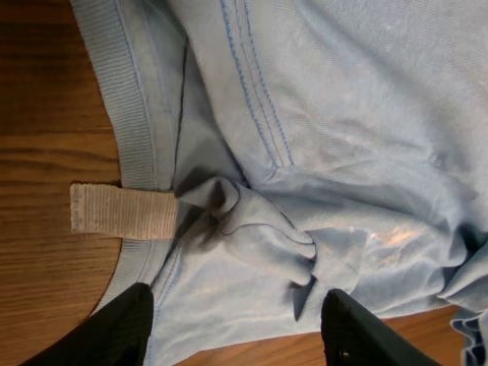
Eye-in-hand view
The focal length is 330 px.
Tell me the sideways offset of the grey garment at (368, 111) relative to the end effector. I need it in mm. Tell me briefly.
From here, 65 mm right.
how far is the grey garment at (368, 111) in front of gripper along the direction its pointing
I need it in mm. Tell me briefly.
About 93 mm.
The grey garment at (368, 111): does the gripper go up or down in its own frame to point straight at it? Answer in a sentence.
You'd move up.
